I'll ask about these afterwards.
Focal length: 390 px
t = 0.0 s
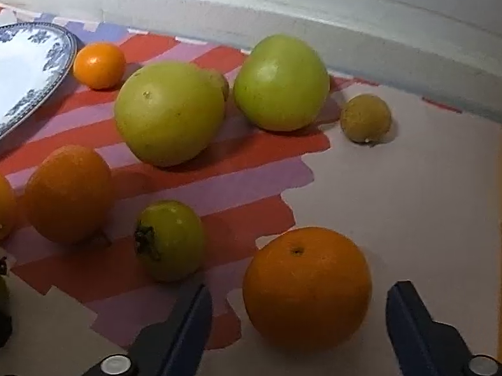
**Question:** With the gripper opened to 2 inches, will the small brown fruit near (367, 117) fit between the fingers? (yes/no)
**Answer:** yes

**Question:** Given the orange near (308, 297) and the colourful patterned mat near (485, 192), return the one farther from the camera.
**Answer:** colourful patterned mat

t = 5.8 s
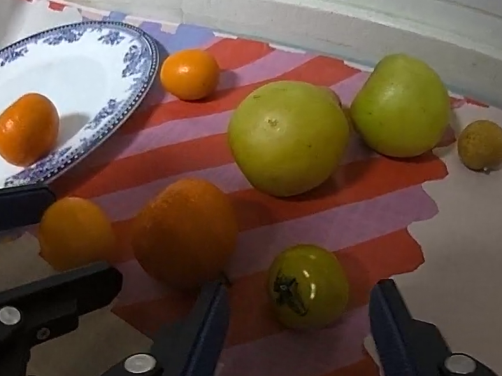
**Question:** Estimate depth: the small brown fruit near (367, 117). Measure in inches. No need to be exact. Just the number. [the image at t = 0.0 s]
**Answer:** 8

